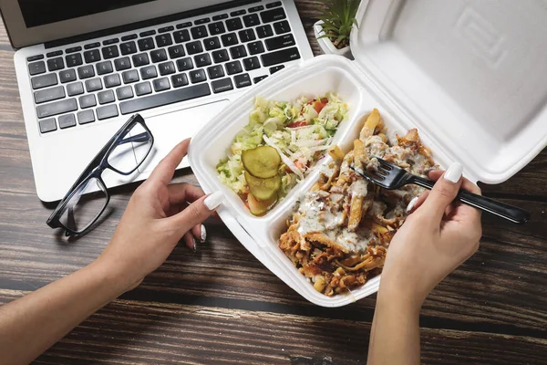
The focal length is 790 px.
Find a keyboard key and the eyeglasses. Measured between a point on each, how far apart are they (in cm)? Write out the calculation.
Keyboard key: pixel (164, 99), depth ≈ 79.8 cm
Eyeglasses: pixel (93, 182), depth ≈ 77.6 cm
Offset in the image plane ≈ 10.8 cm
Depth offset = 79.8 - 77.6 = 2.2 cm
Distance = √(offset in the image plane² + depth offset²) = √(10.8² + 2.2²) = 11.0 cm
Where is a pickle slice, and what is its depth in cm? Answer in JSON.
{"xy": [262, 161], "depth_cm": 74.2}
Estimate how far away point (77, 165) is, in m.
0.779
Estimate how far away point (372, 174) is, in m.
0.719
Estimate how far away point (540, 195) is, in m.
0.792
